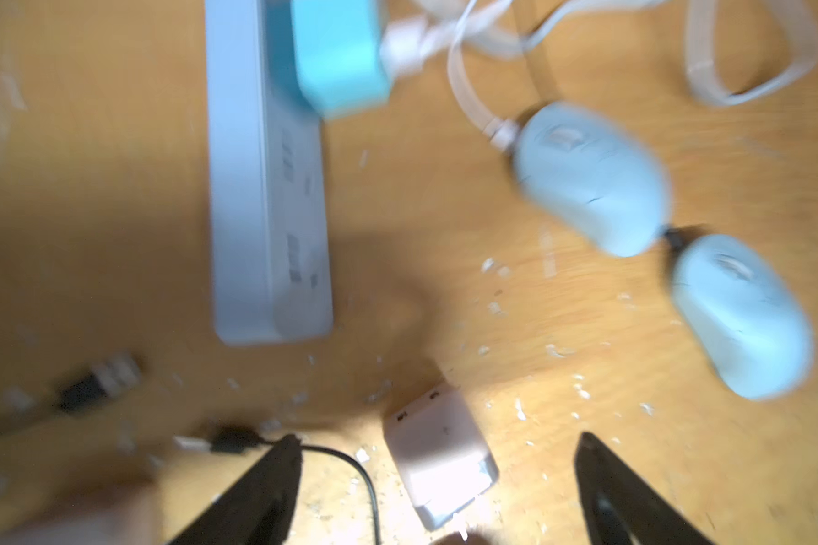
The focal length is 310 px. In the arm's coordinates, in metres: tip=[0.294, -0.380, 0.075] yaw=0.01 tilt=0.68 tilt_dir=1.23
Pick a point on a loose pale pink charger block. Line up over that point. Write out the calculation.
Loose pale pink charger block: at (438, 452)
Where the gripper would land: (398, 401)
Error right in the image ≈ 0.013 m
Error up in the image ≈ -0.016 m
Image right, in the arm's axes = (cos(yaw), sin(yaw)) = (cos(0.01), sin(0.01)) = (1.000, 0.010)
Image up, in the arm's axes = (-sin(yaw), cos(yaw)) = (-0.010, 1.000)
Move = error right × image right + error up × image up = 0.013 × (1.000, 0.010) + (-0.016) × (-0.010, 1.000) = (0.013, -0.016) m
Goal = tip + move = (0.294, -0.380) + (0.013, -0.016) = (0.307, -0.396) m
Length of the move = √(0.013² + (-0.016)²) = 0.021 m
Already lined up (within 0.02 m)? 0.021 ≥ 0.02, so no
